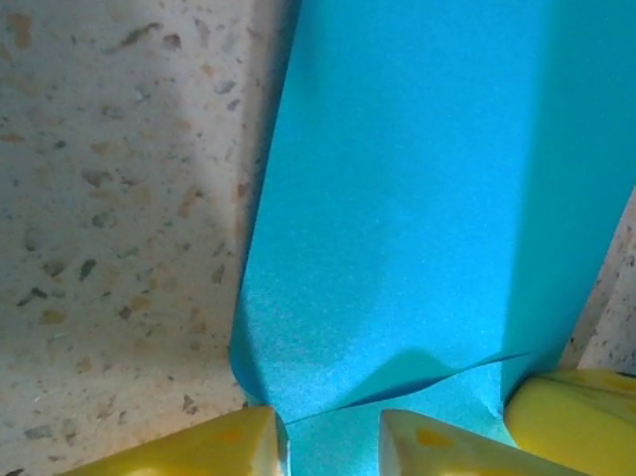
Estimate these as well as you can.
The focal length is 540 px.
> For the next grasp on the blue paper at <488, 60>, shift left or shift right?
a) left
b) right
b
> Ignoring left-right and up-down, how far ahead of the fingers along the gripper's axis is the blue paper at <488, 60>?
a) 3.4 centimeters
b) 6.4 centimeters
a
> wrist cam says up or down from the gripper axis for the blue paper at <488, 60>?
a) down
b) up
b
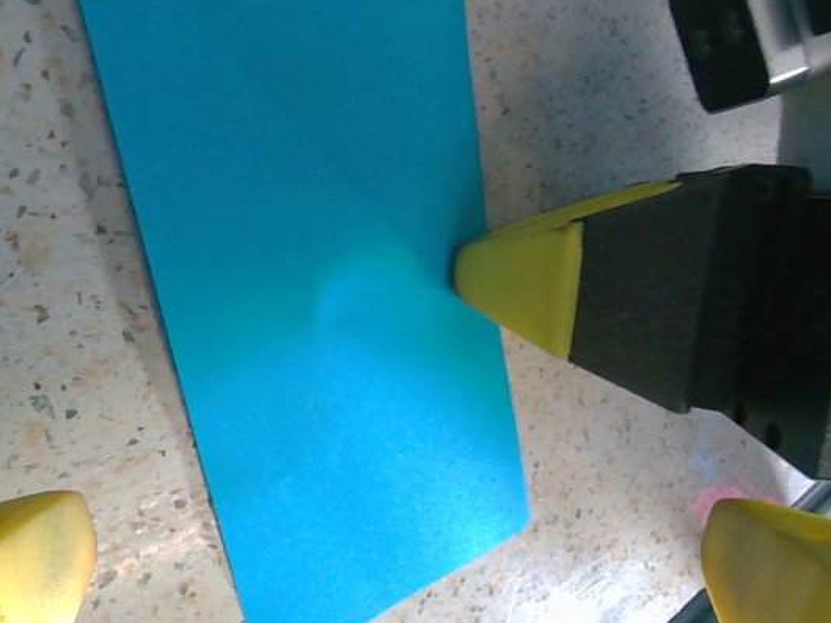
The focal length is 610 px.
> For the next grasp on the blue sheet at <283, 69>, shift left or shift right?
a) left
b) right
a
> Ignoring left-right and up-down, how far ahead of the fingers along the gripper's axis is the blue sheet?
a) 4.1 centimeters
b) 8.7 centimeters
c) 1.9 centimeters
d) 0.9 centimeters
b
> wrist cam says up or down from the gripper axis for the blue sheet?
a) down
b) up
b
